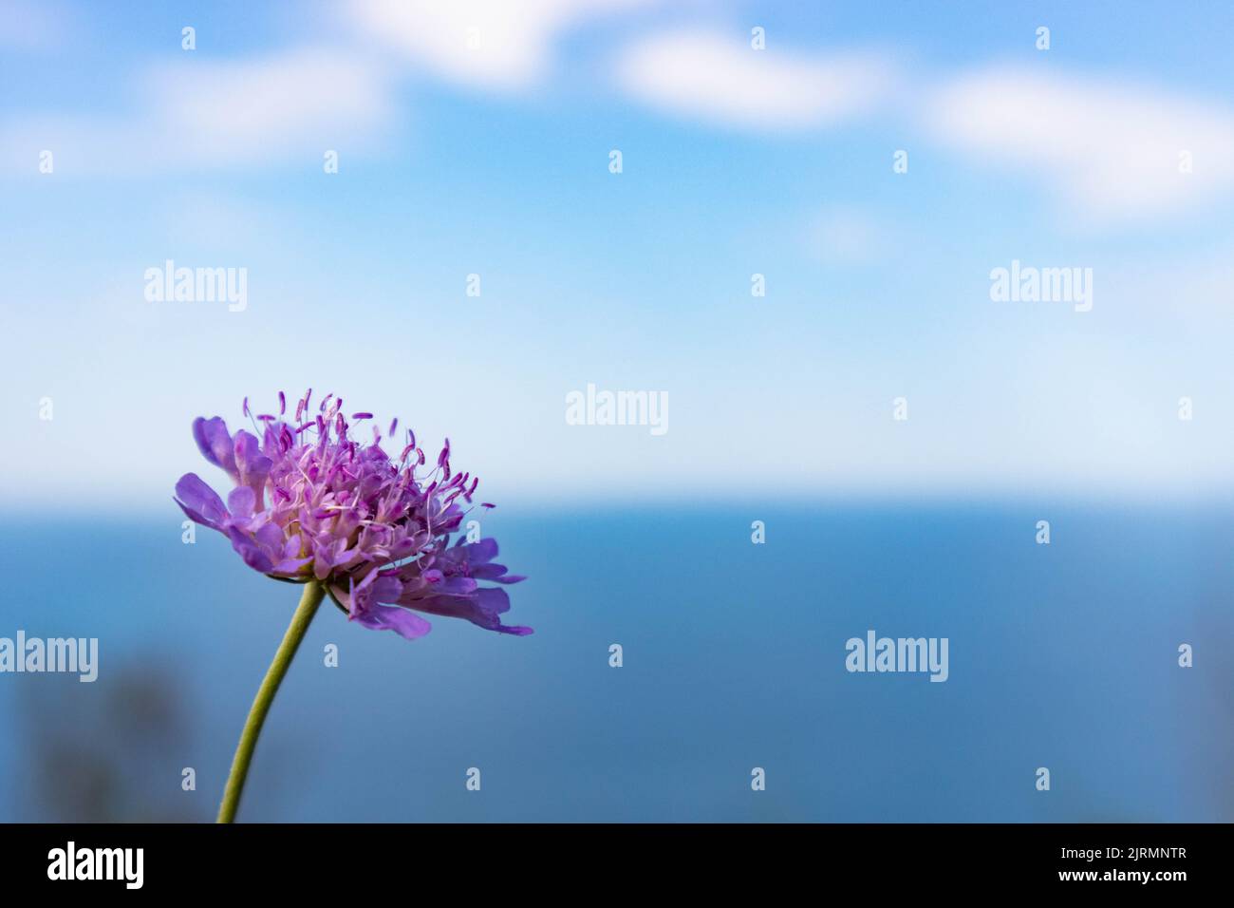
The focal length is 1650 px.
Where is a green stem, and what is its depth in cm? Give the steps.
Pixel: (268, 697)
Endpoints: (218, 821), (315, 580)
Size in pixels = √((315 - 218)² + (821 - 580)²) = 260 px
Actual size ≈ 2.1 cm
Depth = focal length · actual size / size in pixels = 1650 · 2.1 / 260 = 13.3 cm
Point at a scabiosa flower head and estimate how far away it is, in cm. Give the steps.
Pixel: (348, 517)
Endpoints: (193, 435), (531, 630)
Size in pixels = √((531 - 193)² + (630 - 435)²) = 390 px
Actual size ≈ 3.5 cm
Depth = focal length · actual size / size in pixels = 1650 · 3.5 / 390 = 14.8 cm
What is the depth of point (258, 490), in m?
0.150
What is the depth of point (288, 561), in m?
0.143
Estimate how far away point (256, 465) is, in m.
0.149
